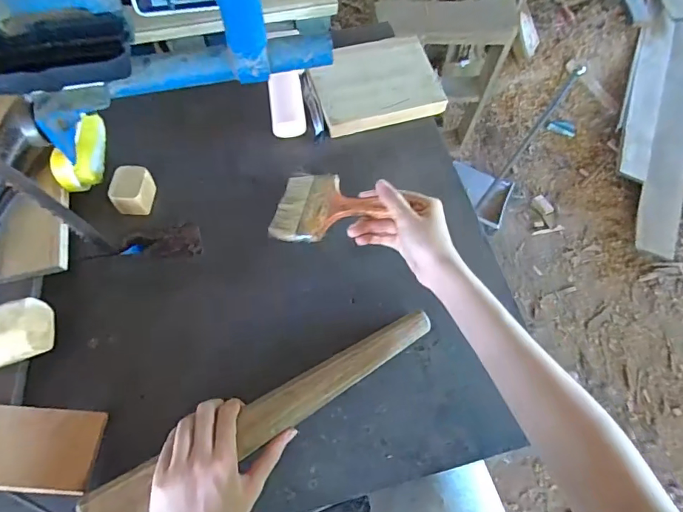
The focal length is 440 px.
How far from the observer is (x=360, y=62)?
0.644m

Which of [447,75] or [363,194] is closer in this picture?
[363,194]

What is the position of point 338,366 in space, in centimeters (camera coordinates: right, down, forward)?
(-0.3, 11.2, 44.5)

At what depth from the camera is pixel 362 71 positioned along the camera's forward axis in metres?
0.633

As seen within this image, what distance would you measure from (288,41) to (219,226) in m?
0.270

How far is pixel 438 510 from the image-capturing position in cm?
46.2

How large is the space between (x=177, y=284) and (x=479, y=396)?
355 millimetres

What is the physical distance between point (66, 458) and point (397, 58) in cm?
62.6

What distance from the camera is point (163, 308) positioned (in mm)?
498

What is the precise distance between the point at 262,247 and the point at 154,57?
0.815 ft

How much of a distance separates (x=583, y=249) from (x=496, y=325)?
1232 mm

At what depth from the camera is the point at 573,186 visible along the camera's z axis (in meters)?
1.540

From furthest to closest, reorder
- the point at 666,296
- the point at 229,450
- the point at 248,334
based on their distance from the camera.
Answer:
1. the point at 666,296
2. the point at 248,334
3. the point at 229,450

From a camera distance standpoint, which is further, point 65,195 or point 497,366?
point 65,195

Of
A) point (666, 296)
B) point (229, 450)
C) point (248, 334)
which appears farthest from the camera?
point (666, 296)

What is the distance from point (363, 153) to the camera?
1.962 feet

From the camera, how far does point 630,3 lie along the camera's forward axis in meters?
1.887

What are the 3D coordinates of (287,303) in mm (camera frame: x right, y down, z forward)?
(-62, 55, 508)

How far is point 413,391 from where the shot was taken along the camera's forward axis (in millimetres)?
469

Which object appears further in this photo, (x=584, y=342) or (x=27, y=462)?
(x=584, y=342)

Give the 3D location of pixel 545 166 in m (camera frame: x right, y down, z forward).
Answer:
(0.728, -0.318, 1.571)

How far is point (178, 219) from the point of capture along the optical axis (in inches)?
21.78

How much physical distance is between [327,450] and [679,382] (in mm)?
1253
